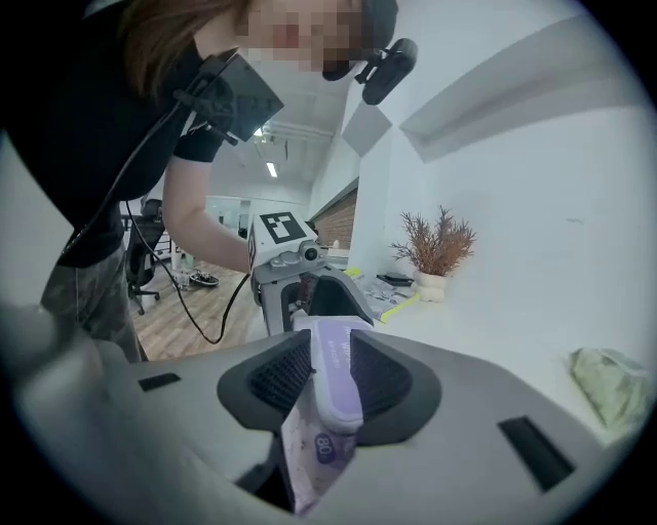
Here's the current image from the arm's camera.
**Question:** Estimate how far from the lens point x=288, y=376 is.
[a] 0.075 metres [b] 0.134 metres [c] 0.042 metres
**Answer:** [a]

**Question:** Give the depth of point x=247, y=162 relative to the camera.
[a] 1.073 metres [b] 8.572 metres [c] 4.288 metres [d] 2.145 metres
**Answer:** [c]

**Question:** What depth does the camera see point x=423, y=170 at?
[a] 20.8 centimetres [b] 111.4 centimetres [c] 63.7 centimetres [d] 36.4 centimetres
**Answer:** [c]

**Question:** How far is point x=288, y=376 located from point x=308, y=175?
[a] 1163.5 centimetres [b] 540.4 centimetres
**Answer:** [b]

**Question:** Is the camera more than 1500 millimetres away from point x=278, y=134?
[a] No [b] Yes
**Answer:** [b]

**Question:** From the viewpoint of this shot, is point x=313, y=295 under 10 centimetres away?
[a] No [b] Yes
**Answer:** [a]

